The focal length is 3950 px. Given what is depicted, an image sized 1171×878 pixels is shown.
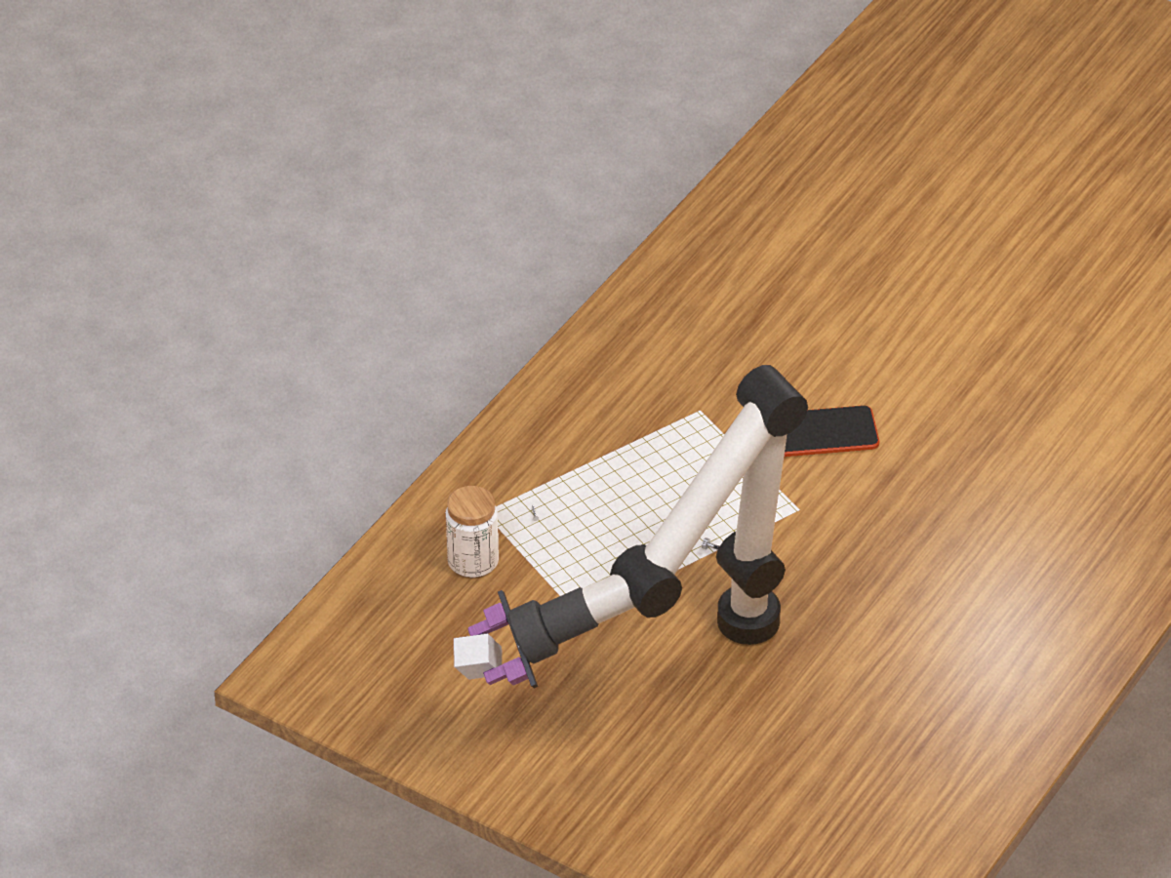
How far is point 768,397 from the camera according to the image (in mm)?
4528

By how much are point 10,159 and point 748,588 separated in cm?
212.1

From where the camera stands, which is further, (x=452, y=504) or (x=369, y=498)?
(x=369, y=498)

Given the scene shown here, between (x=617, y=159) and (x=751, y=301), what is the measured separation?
1201mm

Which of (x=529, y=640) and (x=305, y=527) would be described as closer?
(x=529, y=640)

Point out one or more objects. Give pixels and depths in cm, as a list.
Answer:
- phone [833, 431]: 503.2 cm

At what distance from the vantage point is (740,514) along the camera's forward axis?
466.8 cm

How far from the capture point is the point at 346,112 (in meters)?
6.468

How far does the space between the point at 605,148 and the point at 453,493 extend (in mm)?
1681

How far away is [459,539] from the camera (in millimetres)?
4815

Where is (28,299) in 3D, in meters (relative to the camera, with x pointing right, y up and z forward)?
(-0.866, 0.216, 6.144)

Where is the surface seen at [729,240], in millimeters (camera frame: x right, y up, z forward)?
(194, 267, 5310)

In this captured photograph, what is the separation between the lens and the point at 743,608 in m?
4.755

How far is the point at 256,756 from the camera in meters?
5.467

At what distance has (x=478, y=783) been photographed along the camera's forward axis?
4.622m

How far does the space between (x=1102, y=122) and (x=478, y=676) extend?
144.0 cm

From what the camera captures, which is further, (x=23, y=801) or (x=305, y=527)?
(x=305, y=527)

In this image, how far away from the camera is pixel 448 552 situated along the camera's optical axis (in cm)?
485.5
